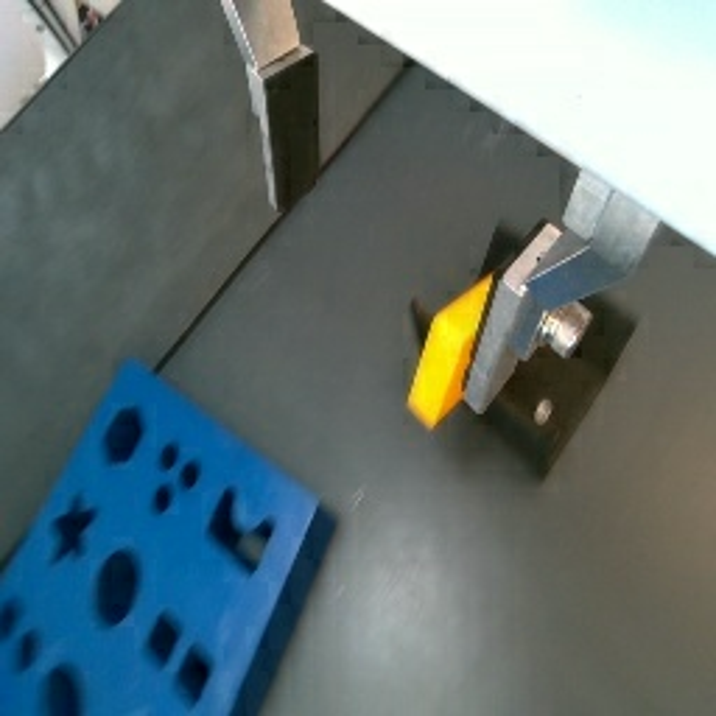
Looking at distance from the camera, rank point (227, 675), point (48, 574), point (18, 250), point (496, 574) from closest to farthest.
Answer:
point (227, 675), point (496, 574), point (48, 574), point (18, 250)

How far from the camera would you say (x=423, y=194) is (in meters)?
0.445

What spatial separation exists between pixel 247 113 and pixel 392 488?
0.322m

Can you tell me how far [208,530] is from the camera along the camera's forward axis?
0.334 m

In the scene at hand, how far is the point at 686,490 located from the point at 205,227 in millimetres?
448

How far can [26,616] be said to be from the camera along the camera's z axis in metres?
0.352

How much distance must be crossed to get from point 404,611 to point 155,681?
18.1cm

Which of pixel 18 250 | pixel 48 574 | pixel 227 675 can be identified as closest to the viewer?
pixel 227 675

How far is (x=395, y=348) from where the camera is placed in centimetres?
39.7

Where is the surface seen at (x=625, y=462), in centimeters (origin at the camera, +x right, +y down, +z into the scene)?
(20.0, 5.5, 31.4)

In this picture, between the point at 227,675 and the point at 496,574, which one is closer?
the point at 227,675

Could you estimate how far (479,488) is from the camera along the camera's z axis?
0.337 metres

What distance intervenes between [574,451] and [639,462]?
42 millimetres

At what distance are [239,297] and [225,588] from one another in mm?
233

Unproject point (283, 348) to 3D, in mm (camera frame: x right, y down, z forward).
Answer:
(-64, -9, 430)

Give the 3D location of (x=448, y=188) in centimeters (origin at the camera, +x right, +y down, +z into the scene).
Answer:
(10.0, -13.0, 43.9)

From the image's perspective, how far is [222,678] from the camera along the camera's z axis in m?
0.294

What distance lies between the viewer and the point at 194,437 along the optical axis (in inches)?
14.34

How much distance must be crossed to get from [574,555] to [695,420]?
0.114 meters

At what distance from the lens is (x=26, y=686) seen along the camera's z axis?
0.331m

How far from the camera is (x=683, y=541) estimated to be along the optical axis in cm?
29.0

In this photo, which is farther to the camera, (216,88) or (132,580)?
(216,88)
